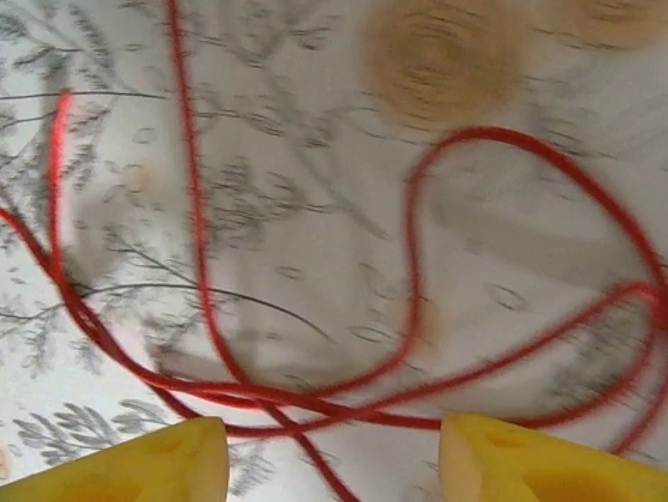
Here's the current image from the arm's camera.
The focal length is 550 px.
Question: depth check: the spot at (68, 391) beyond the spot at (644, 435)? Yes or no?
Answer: yes

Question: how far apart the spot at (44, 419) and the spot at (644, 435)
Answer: ~19.1 centimetres

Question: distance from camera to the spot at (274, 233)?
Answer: ~15.3 centimetres

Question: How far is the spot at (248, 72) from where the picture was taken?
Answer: ~14.9 centimetres

